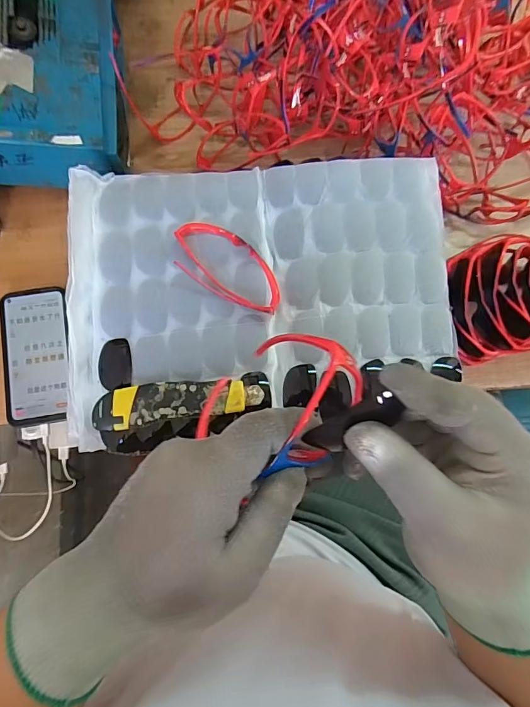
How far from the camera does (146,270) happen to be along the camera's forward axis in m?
0.438

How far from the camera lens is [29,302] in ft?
1.699

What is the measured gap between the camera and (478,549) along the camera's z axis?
18.4 centimetres

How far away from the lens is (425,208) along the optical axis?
0.449m

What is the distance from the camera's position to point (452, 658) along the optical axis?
0.917 ft

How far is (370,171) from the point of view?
450mm

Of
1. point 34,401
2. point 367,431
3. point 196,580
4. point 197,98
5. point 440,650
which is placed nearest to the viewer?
point 196,580

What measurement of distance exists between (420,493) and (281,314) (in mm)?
273

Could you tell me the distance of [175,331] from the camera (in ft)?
1.405

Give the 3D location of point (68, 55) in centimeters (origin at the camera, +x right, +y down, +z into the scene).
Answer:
(-22.3, -33.7, 47.2)

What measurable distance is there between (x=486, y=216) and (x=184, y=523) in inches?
22.54

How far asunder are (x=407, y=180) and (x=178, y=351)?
0.306 metres

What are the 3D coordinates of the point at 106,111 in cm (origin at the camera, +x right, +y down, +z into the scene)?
(-18.2, -27.7, 47.7)

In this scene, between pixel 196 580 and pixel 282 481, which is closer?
pixel 196 580

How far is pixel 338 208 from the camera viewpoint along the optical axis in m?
0.449

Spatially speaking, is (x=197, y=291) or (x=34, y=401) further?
(x=34, y=401)

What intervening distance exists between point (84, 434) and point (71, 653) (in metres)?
0.236

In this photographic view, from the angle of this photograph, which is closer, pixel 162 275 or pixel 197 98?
pixel 162 275

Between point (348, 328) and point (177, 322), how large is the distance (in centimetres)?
17.7

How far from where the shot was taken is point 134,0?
61.2 centimetres

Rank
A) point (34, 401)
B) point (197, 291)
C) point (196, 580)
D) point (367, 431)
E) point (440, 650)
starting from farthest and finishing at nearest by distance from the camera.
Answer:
1. point (34, 401)
2. point (197, 291)
3. point (440, 650)
4. point (367, 431)
5. point (196, 580)

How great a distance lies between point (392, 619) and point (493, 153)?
58.7 centimetres

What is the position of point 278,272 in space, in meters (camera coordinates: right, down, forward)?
(0.015, -0.087, 0.448)
